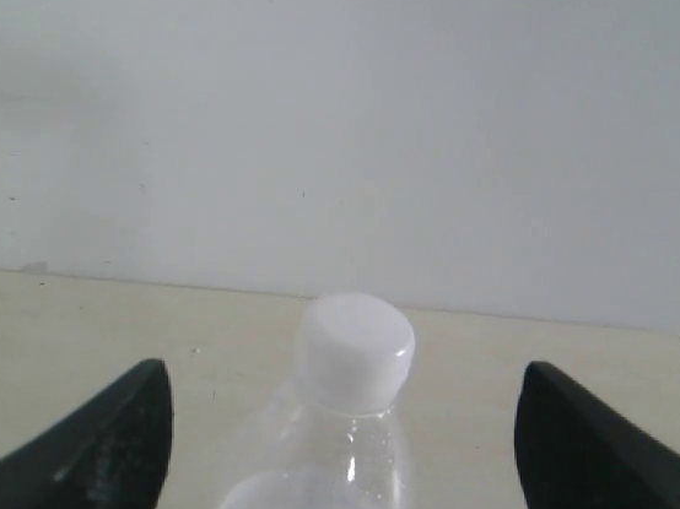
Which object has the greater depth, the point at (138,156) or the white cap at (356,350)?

The point at (138,156), by depth.

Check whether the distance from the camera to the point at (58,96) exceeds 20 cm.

yes

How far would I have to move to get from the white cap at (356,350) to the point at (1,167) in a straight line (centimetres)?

40.9 cm

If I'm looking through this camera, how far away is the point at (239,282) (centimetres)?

Its depth is about 53.2 cm.

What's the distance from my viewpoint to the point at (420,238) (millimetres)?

That's 518 mm.

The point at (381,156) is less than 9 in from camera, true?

no

